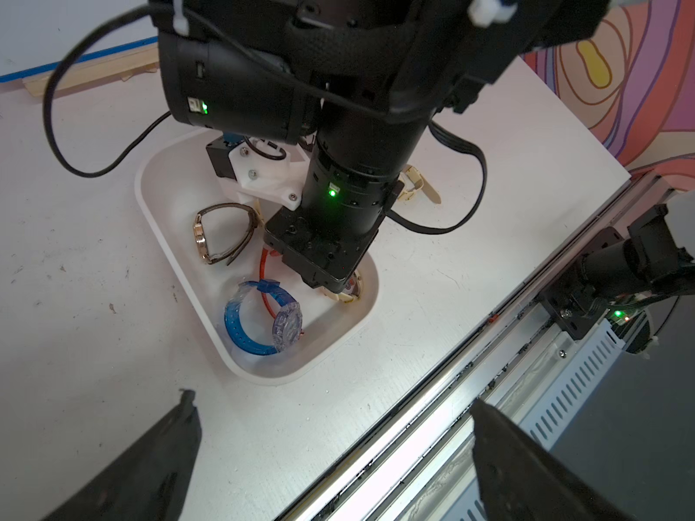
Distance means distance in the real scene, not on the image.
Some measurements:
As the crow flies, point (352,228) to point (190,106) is 11.4 cm.
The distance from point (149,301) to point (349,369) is 21.5 cm.
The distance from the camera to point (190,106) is 13.4 cm.
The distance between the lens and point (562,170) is 50.8 cm.
